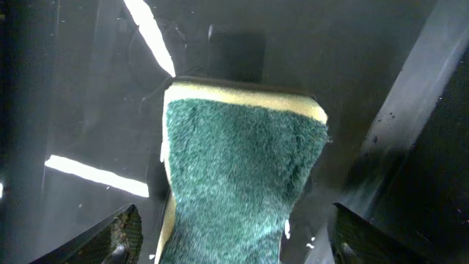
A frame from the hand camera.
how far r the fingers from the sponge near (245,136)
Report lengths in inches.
About 1.5 inches
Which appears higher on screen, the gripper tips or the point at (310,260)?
The gripper tips
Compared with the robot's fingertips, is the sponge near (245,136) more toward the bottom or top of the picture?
Top
